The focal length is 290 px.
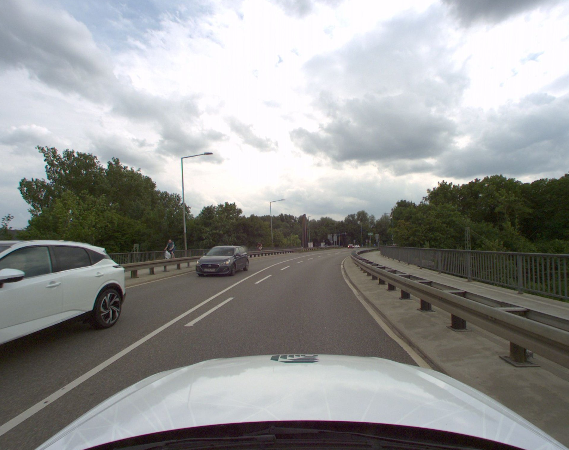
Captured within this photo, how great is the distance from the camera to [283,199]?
47696 millimetres

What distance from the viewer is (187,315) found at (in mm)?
6175

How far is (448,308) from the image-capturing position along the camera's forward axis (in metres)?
4.19

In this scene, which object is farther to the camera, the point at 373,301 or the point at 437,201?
the point at 437,201

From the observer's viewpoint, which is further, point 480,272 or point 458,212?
point 458,212

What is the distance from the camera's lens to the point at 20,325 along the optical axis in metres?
3.56

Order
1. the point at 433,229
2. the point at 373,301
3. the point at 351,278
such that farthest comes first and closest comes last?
the point at 433,229 → the point at 351,278 → the point at 373,301

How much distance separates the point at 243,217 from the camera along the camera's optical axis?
51.0 metres

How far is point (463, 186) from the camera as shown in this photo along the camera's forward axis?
78277mm

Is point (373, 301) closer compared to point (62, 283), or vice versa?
point (62, 283)

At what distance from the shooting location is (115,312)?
557 cm

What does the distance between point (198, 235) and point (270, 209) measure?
1265cm

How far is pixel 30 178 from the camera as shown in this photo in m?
64.2

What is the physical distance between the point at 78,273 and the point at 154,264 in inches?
370

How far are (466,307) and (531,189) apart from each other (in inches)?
3287

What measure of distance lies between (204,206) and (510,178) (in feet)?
221

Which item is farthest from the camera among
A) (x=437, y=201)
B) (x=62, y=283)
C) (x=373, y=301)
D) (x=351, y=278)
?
(x=437, y=201)

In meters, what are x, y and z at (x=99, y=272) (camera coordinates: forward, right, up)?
(5.19, -3.30, -0.84)

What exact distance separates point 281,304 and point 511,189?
78981 millimetres

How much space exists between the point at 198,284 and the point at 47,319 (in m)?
6.85

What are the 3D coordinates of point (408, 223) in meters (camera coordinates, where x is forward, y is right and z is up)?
(53.85, 23.25, 0.20)

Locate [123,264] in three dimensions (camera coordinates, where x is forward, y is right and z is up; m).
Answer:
(5.98, -3.32, -0.82)

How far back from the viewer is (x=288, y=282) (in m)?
11.3
